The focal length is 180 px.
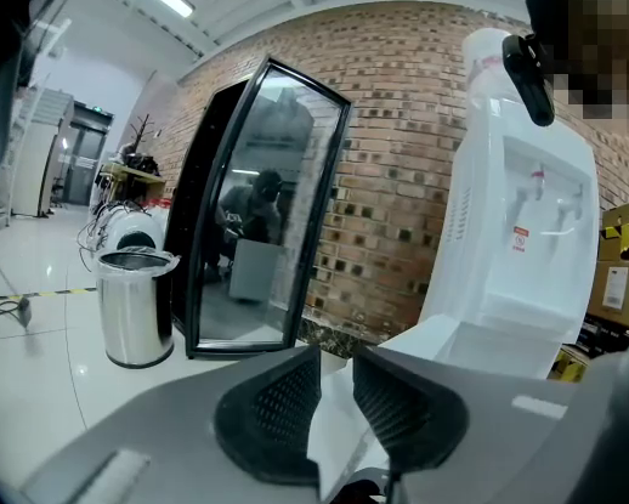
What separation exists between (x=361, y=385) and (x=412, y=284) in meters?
0.636

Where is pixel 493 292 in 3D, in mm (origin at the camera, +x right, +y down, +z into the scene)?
(283, 65, 207)

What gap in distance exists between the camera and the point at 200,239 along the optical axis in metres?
0.484

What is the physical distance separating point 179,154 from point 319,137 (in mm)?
1635

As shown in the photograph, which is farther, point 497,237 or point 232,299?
point 232,299

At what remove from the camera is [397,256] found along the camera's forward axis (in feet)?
2.140

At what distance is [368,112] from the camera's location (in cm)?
71.2

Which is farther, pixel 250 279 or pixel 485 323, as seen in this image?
pixel 250 279

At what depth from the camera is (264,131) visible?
52.1cm

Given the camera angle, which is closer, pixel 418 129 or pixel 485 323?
pixel 485 323

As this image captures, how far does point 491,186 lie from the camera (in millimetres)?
210

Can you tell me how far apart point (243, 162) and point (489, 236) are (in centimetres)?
62.9

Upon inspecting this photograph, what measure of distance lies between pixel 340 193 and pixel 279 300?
0.502 meters

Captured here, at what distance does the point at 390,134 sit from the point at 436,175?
0.273 metres

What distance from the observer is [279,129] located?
54.1 cm

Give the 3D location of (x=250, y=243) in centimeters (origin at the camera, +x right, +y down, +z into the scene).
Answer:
(-20.3, -2.7, 57.6)

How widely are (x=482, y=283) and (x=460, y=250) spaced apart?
94 mm

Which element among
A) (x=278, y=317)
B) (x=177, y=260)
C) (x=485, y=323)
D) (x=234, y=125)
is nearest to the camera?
(x=485, y=323)

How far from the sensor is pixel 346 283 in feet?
2.429

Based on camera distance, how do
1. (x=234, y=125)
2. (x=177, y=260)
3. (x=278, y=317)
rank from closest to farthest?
(x=234, y=125), (x=177, y=260), (x=278, y=317)

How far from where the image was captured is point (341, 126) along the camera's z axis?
605 mm

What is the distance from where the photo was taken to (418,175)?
619mm

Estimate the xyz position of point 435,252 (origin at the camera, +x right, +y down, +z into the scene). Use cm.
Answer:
(44.5, -0.1, 58.7)
